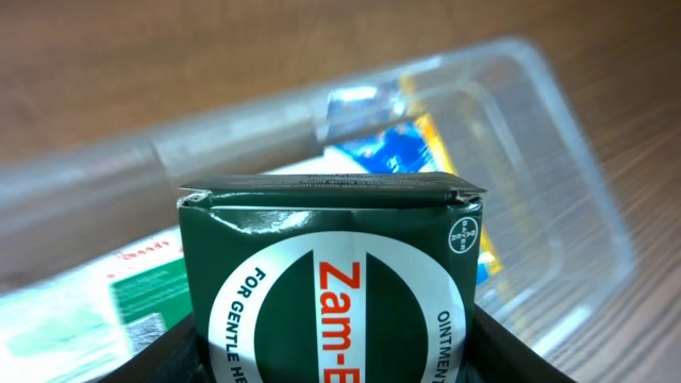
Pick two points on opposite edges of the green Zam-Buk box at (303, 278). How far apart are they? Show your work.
Physical span ~ 5.7 cm
Edge pixels: (188, 278), (475, 278)
Apparent span = 475 - 188 = 287 px
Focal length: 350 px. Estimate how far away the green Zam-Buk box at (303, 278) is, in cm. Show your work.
Distance from the camera = focal length * physical span / apparent span = 350 * 5.7 / 287 = 7.0 cm
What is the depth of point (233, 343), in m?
0.072
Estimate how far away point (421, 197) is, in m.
0.064
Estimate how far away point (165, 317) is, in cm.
15.1
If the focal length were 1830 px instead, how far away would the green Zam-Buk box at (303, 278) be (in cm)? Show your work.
Distance from the camera = focal length * physical span / apparent span = 1830 * 5.7 / 287 = 36.3 cm
